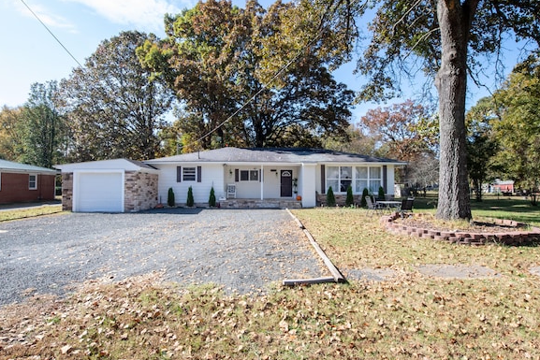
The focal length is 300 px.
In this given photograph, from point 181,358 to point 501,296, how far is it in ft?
12.8

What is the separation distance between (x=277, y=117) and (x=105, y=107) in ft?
52.7

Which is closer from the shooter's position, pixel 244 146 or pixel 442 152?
pixel 442 152

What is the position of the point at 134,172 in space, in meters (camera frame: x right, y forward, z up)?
(-6.42, 13.82, 0.36)

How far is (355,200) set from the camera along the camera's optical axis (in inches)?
667

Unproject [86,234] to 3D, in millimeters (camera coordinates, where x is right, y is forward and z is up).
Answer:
(-5140, 8144, -1517)

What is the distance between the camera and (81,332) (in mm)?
2928

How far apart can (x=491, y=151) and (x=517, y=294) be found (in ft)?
72.6

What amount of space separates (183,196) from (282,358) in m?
14.9

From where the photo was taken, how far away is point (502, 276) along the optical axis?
462 cm

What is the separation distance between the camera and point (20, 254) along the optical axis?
5.86 meters

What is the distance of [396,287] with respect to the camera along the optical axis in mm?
4138

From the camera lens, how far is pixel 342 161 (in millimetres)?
16905

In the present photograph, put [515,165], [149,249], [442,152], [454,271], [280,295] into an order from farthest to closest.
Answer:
1. [515,165]
2. [442,152]
3. [149,249]
4. [454,271]
5. [280,295]

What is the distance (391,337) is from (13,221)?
42.6 ft

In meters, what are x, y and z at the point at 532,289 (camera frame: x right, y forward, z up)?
(3.50, 4.07, -1.46)

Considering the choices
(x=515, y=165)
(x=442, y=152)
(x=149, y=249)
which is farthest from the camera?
(x=515, y=165)

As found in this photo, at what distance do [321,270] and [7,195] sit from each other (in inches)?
908

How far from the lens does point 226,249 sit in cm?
628

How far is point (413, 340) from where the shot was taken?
2850 millimetres

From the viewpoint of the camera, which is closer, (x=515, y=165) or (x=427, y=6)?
(x=427, y=6)

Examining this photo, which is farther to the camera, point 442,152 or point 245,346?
point 442,152

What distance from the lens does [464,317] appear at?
10.8 ft
